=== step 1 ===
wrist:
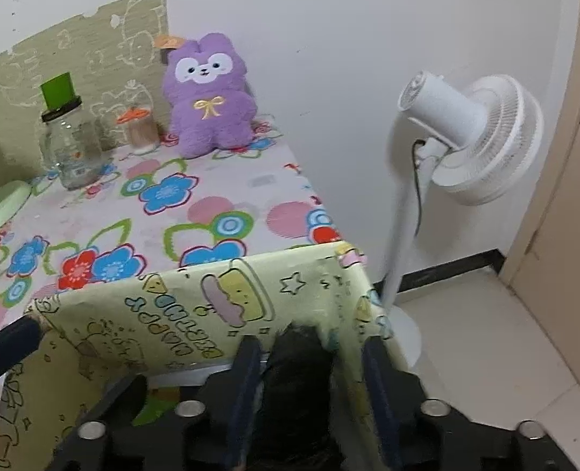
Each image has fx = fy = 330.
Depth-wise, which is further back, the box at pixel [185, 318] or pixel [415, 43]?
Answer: Pixel [415, 43]
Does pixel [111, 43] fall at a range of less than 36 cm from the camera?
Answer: Nope
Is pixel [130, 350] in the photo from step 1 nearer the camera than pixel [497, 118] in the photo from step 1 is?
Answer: Yep
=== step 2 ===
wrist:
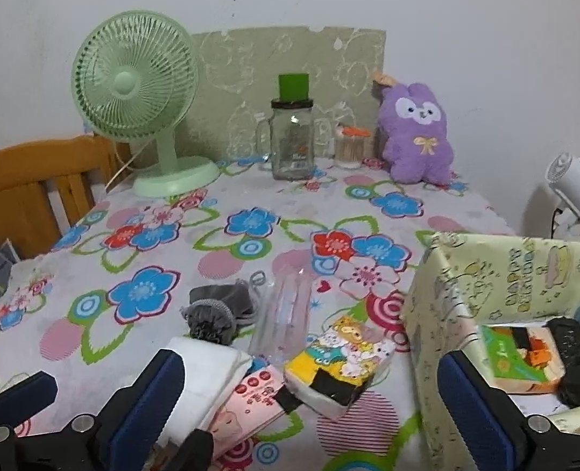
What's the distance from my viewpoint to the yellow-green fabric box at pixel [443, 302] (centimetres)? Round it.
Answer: 17 cm
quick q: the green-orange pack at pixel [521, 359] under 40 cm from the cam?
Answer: Yep
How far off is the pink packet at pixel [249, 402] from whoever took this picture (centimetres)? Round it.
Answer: 21 cm
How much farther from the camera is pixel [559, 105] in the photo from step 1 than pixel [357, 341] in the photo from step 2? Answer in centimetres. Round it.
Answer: 47 cm
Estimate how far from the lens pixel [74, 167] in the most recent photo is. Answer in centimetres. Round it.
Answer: 66 cm
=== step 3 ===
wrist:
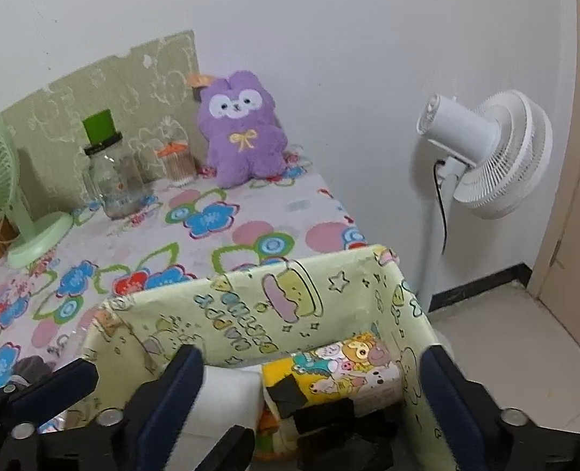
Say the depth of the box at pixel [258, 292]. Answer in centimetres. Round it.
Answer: 20 cm
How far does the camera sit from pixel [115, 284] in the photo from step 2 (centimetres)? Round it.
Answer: 34 cm
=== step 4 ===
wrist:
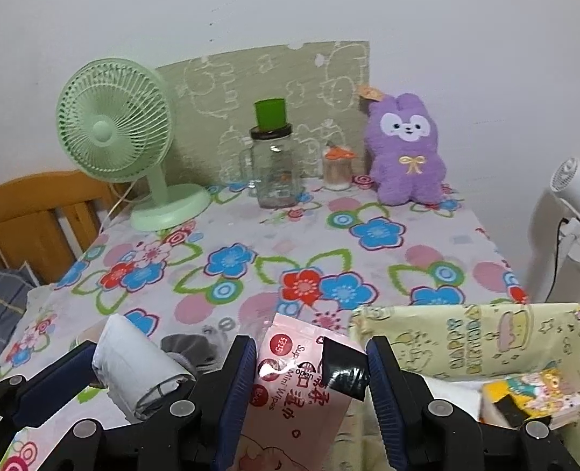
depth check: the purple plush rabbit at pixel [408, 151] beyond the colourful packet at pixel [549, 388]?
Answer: Yep
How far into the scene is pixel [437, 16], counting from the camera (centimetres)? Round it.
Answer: 49 cm
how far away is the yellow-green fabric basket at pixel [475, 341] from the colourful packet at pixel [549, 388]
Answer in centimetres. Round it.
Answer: 7 cm
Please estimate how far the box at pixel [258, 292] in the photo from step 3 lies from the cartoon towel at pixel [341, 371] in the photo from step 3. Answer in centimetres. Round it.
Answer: 7 cm
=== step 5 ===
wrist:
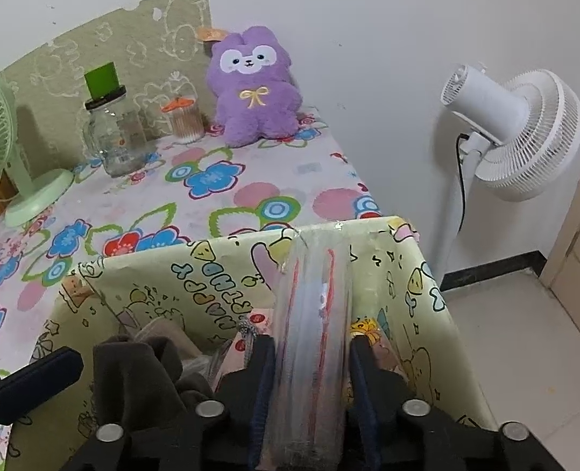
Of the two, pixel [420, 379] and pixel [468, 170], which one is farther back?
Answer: Pixel [468, 170]
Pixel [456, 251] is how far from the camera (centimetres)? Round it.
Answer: 96 cm
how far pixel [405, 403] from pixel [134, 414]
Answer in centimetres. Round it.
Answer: 9 cm
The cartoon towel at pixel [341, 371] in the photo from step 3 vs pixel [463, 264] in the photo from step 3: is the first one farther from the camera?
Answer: Nope
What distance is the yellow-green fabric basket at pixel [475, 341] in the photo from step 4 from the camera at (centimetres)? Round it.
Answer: 21 cm
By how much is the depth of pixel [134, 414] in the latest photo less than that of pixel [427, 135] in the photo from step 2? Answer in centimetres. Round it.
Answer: 44 cm
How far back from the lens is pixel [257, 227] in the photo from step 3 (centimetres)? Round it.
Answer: 43 cm
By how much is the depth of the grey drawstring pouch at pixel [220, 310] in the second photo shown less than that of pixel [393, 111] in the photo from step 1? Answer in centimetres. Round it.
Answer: 43 cm
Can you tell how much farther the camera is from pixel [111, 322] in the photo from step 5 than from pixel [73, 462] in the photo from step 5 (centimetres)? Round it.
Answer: 13 cm
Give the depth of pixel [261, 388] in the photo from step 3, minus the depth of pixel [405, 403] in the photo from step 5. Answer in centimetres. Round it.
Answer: 11 cm
